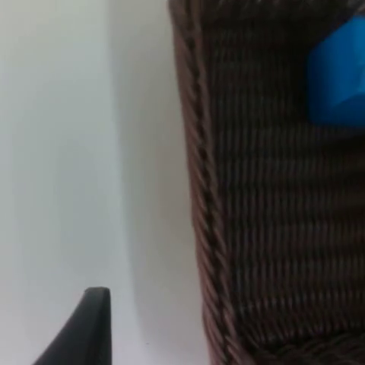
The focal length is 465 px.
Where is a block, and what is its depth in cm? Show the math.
Position in the image: (338, 76)
Edges: (335, 30), (335, 125)
Apparent size = 125 - 30 = 95 px
Physical size: about 6.3 cm
Distance = focal length * physical size / apparent size = 465 * 6.3 / 95 = 30.8 cm
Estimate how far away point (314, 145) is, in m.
0.342
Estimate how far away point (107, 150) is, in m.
0.331
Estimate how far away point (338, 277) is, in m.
0.325
